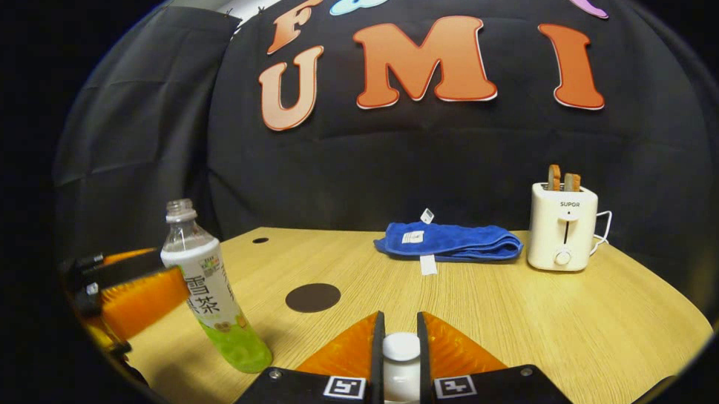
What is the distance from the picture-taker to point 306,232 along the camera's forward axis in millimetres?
781

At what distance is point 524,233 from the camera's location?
1.622ft

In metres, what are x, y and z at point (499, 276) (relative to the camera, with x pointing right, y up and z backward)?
(0.235, -0.146, -0.336)

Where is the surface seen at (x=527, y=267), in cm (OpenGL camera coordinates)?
(30.4, -13.8, -34.0)

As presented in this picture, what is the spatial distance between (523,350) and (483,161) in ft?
1.568

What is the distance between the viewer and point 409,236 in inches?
21.89

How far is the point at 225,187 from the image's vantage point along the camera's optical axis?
37.19 inches

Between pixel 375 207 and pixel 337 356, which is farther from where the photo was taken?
pixel 375 207

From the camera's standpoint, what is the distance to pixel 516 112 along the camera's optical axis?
1.425 feet

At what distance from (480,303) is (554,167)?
0.332m

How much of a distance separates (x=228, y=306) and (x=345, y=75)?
0.697m

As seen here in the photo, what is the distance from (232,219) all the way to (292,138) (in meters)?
0.486

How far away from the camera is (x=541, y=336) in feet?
0.551

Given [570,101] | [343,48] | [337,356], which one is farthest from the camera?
[343,48]

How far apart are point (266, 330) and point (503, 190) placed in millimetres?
588

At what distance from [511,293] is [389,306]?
18.7 centimetres

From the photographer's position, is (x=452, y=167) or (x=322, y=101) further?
(x=322, y=101)

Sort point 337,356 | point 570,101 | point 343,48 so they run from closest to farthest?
1. point 337,356
2. point 570,101
3. point 343,48

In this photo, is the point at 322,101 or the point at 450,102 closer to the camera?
the point at 450,102

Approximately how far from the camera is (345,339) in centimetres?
11.2

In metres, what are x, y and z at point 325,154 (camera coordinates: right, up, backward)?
(-0.107, 0.164, -0.715)

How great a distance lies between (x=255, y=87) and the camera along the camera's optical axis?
0.786m

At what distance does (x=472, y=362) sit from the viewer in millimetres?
76
